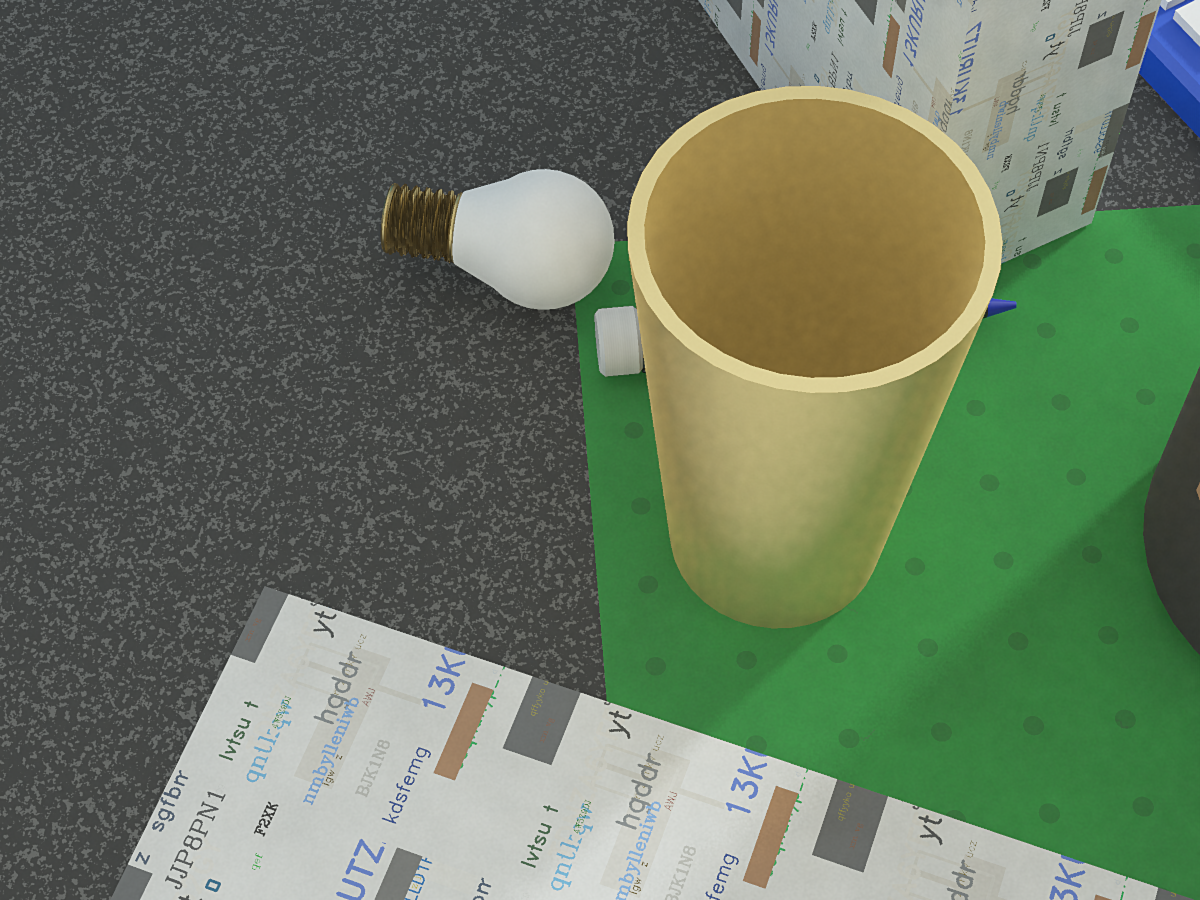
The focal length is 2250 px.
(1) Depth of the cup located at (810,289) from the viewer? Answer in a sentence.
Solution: It's roughly 18.0 in from the lens.
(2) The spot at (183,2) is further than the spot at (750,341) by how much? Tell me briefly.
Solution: 4.1 in.
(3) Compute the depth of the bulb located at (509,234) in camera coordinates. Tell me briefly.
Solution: 19.8 in, roughly.
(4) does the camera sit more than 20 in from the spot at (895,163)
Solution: No.
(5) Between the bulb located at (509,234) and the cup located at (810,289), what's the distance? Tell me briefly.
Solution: 3.1 in or so.
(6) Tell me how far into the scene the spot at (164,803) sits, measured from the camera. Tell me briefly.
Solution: Estimated at 18.4 in.
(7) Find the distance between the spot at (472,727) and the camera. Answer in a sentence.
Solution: It's roughly 18.7 in from the lens.
